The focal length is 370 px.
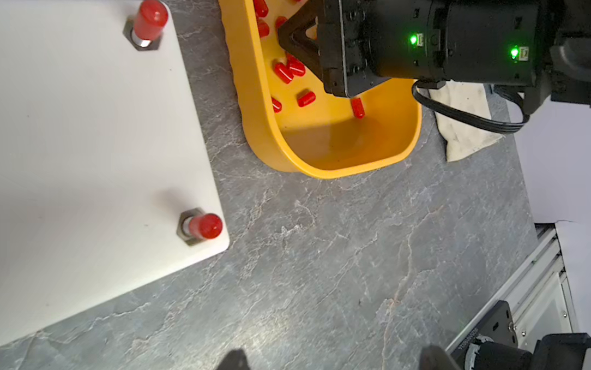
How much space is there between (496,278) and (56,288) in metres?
0.52

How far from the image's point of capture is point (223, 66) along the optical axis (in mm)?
295

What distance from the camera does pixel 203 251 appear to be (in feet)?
0.55

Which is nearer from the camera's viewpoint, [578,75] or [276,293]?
[578,75]

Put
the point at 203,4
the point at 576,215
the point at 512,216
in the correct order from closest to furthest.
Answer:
1. the point at 203,4
2. the point at 512,216
3. the point at 576,215

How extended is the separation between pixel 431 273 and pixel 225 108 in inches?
11.41

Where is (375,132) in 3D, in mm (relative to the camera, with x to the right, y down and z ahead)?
(80, -49, 354)

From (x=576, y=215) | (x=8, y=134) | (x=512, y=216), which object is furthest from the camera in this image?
(x=576, y=215)

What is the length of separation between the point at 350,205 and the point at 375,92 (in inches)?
4.28

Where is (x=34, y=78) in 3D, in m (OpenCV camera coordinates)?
(-0.092, -0.036, 0.137)

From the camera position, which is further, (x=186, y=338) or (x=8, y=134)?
(x=186, y=338)

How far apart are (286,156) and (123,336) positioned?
0.15 meters

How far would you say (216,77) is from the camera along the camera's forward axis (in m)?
0.29

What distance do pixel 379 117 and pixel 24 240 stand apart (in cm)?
29.5

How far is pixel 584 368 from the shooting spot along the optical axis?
1.041ft

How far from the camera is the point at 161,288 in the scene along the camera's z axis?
261 millimetres

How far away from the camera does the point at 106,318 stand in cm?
24.3

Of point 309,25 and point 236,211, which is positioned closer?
point 309,25

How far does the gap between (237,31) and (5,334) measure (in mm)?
204

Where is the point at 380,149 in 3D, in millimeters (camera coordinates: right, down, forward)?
(79, -31, 331)

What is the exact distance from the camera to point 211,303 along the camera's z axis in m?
0.28

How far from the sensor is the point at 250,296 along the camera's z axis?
29.6cm

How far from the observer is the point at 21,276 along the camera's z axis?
0.437ft
